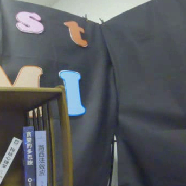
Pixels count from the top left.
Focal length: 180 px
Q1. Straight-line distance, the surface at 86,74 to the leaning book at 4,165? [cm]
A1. 87.5 centimetres

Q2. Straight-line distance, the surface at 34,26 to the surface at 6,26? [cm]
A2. 19.1 centimetres

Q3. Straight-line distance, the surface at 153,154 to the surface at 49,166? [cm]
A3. 88.2 centimetres

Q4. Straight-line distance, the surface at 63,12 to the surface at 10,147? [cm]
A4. 123.9 centimetres

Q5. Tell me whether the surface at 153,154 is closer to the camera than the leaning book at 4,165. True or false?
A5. false

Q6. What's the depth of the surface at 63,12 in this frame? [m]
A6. 1.299 metres

